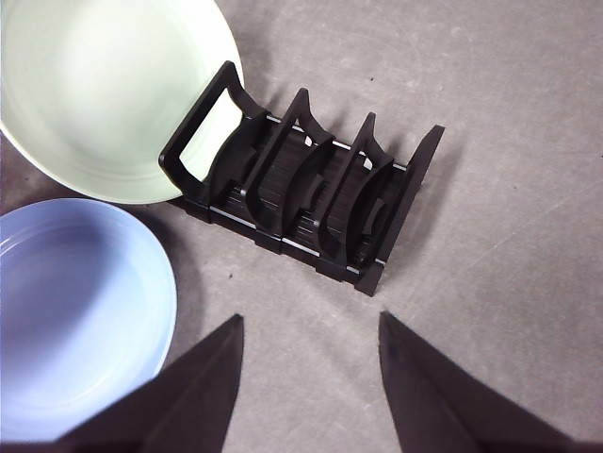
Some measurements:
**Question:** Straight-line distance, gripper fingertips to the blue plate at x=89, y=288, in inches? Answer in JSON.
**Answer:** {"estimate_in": 11.1}

